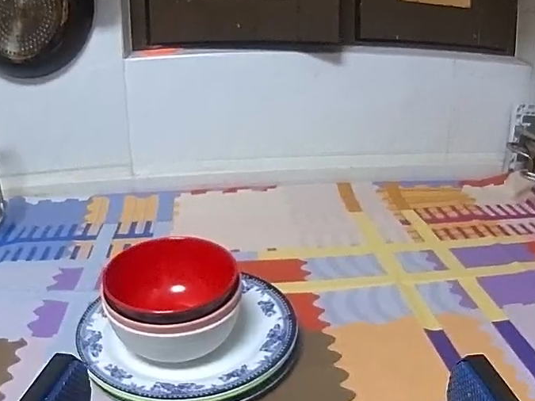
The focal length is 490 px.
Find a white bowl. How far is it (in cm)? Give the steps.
Location: (180, 347)
Edges: (123, 344), (234, 325)
Apparent span = sqrt((234 - 123)^2 + (344 - 325)^2) = 113 px
Actual span: about 9.9 cm
Depth = focal length * actual span / apparent span = 490 * 9.9 / 113 = 42.9 cm
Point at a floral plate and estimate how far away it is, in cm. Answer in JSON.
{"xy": [263, 337], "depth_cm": 46.6}
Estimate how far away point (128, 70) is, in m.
0.765
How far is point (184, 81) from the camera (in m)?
0.787
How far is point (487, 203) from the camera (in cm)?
82.5
